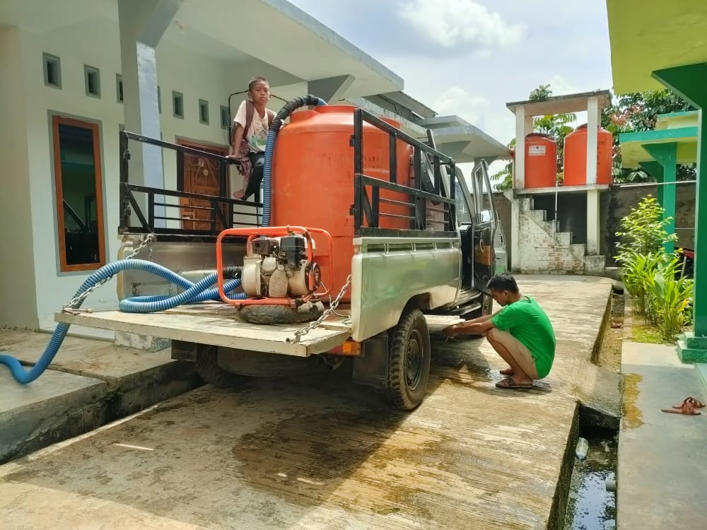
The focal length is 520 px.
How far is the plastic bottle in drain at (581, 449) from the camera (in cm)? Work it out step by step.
Endpoints: (584, 437), (579, 460)
Actual span ≈ 16.2 cm
Span in pixels = sqrt((584 - 579)^2 + (460 - 437)^2) = 24 px
Distance = focal length * actual span / span in pixels = 520 * 16.2 / 24 = 351.0 cm
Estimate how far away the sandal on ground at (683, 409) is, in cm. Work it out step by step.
Endpoints: (661, 410), (700, 412)
Actual span ≈ 27.6 cm
Span in pixels = sqrt((700 - 661)^2 + (412 - 410)^2) = 39 px
Distance = focal length * actual span / span in pixels = 520 * 27.6 / 39 = 368.0 cm
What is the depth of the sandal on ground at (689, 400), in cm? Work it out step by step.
Endpoints: (672, 406), (704, 407)
Actual span ≈ 23.5 cm
Span in pixels = sqrt((704 - 672)^2 + (407 - 406)^2) = 32 px
Distance = focal length * actual span / span in pixels = 520 * 23.5 / 32 = 381.9 cm
